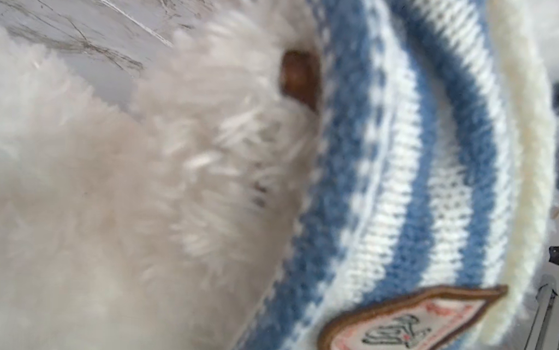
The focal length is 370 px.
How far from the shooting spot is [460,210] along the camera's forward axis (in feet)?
0.245

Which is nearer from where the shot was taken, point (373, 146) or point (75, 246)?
point (373, 146)

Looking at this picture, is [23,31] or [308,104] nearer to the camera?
[308,104]

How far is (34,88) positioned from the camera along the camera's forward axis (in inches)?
4.71

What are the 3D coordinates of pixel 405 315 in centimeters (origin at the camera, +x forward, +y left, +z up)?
(7.5, -2.6, -2.8)

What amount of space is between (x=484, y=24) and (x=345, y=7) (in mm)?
29

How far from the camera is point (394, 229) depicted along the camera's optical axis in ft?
0.231

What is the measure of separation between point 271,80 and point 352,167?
2.4 centimetres

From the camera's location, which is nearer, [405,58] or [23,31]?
[405,58]

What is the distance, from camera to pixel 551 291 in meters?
0.604

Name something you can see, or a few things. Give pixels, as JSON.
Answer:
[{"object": "teddy bear", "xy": [10, 248]}]

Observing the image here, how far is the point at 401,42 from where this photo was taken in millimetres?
74

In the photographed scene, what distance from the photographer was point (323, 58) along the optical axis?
0.070 metres

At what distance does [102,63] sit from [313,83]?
1.171 ft

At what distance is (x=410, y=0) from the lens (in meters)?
0.073

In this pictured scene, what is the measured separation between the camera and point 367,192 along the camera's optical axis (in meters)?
0.065

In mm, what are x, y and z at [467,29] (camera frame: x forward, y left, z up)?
(73, -35, 25)

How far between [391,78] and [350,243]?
28 mm
